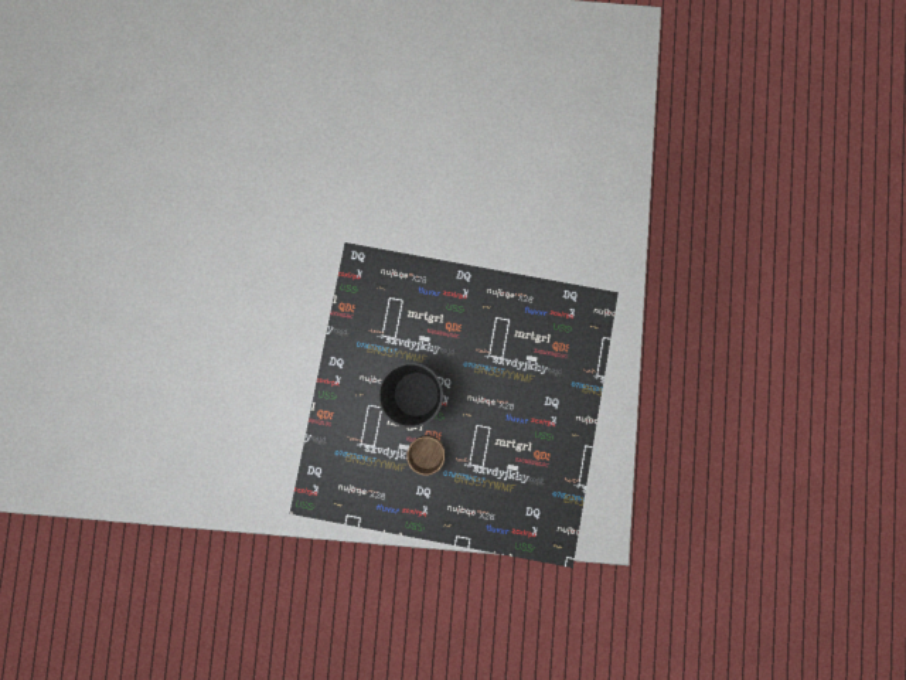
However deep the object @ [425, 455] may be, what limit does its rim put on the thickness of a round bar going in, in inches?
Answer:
about 2.1 inches
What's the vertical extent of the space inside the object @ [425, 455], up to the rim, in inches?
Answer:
about 2.0 inches
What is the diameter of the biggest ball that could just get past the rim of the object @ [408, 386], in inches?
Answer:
about 3.3 inches
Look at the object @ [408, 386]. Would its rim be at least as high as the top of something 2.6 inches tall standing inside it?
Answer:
yes
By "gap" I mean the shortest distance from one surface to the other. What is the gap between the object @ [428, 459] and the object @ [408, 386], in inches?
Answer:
about 0.9 inches
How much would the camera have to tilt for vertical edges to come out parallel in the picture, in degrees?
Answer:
about 85°
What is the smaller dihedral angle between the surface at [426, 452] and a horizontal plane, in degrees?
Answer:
about 0°
